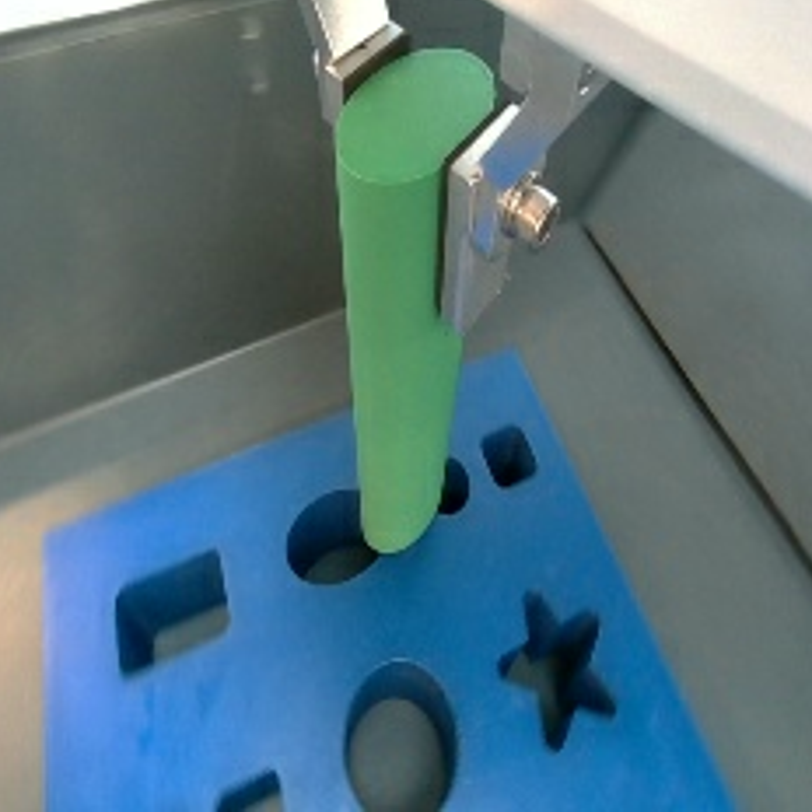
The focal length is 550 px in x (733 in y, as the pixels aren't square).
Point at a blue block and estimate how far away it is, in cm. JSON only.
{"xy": [267, 698], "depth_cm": 20.9}
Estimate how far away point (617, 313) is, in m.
0.371
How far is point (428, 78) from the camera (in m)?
0.123
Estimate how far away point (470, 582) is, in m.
0.232
